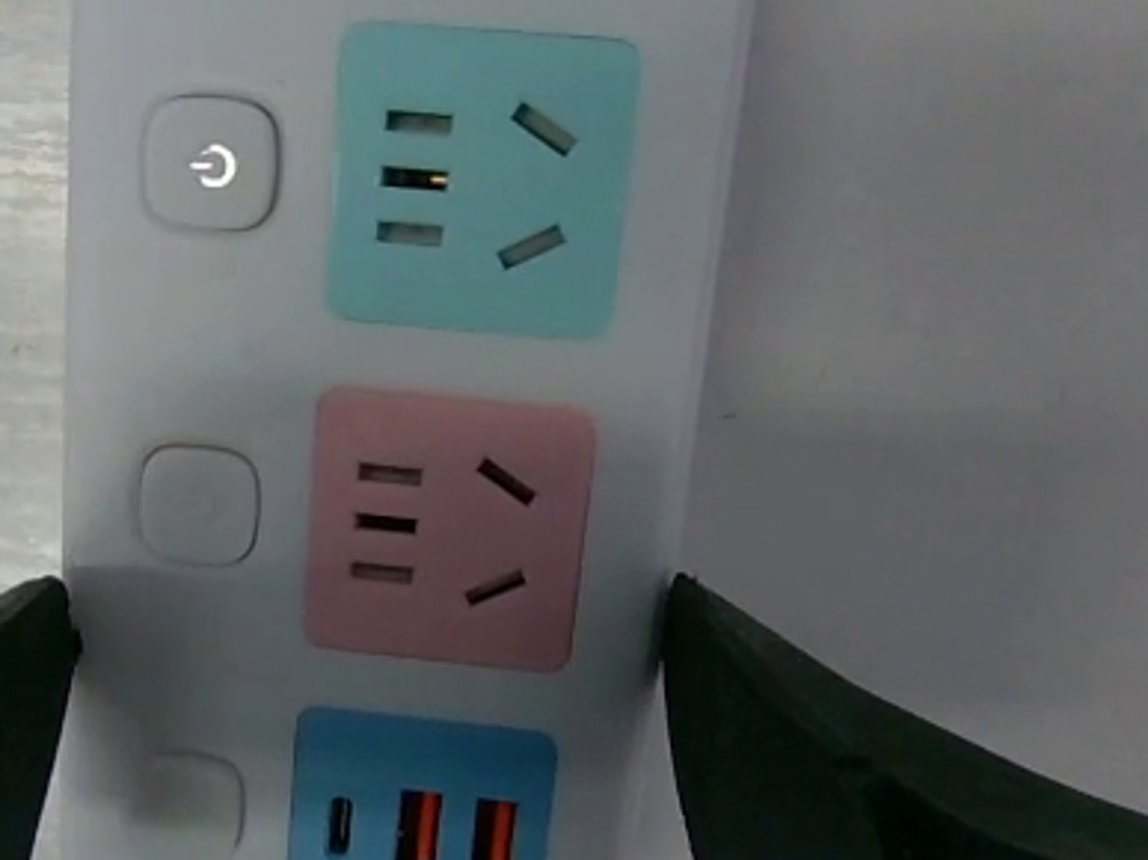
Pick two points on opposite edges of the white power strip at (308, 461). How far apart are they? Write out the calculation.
True span: about 7.2 cm
Opposite edges: (65, 456), (685, 470)
Span in pixels = sqrt((685 - 65)^2 + (470 - 456)^2) = 620 px
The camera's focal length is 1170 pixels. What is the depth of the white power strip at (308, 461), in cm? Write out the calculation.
Depth = focal length * true span / span in pixels = 1170 * 7.2 / 620 = 13.6 cm
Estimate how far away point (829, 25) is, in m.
0.15
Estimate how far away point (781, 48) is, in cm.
14.9
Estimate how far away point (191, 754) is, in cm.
14.5
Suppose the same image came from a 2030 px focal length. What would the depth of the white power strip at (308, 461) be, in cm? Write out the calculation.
Depth = focal length * true span / span in pixels = 2030 * 7.2 / 620 = 23.6 cm
